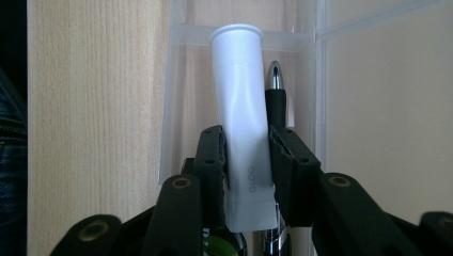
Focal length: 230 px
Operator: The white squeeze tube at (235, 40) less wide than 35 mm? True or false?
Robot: true
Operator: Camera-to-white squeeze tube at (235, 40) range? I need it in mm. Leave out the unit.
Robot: 90
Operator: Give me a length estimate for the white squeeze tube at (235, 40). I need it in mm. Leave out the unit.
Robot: 79
